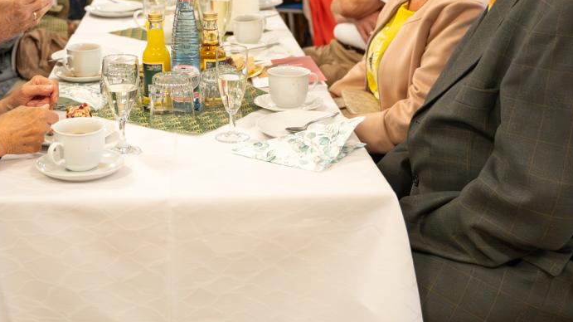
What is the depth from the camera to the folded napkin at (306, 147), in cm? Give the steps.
Edges: (243, 156), (362, 118)
Physical size across the line of sight: about 24.2 cm
Size in pixels = sqrt((362 - 243)^2 + (156 - 118)^2) = 125 px
Focal length: about 870 px
Distance from the camera = focal length * physical size / size in pixels = 870 * 24.2 / 125 = 168.4 cm
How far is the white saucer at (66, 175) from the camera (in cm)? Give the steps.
Edges: (36, 169), (123, 166)
Physical size across the line of sight: about 15.7 cm
Size in pixels = sqrt((123 - 36)^2 + (169 - 166)^2) = 87 px
Distance from the camera = focal length * physical size / size in pixels = 870 * 15.7 / 87 = 157.0 cm
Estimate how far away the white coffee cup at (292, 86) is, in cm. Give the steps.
Edges: (267, 76), (312, 76)
Physical size across the line of sight: about 10.4 cm
Size in pixels = 312 - 267 = 45 px
Distance from the camera = focal length * physical size / size in pixels = 870 * 10.4 / 45 = 201.1 cm
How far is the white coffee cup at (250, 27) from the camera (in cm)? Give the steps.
Edges: (233, 29), (263, 29)
Physical size across the line of sight: about 9.6 cm
Size in pixels = 263 - 233 = 30 px
Distance from the camera = focal length * physical size / size in pixels = 870 * 9.6 / 30 = 278.4 cm
